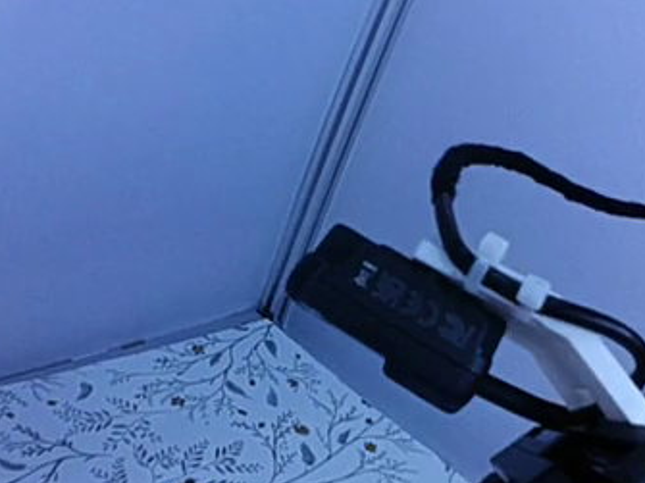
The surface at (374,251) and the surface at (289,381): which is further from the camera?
When the surface at (374,251) and the surface at (289,381) are compared by camera distance, the farther is the surface at (289,381).

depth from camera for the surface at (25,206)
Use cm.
Relative to the camera, the surface at (25,206) sits at a depth of 50.5 cm.

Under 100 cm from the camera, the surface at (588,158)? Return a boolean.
True

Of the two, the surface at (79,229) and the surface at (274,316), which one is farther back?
Of the surface at (79,229) and the surface at (274,316), the one sitting further away is the surface at (274,316).

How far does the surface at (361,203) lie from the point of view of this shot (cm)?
Measured from the camera, the surface at (361,203) is 76.7 cm away.

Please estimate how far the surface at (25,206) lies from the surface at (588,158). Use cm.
The surface at (25,206) and the surface at (588,158) sit about 50.9 cm from each other.

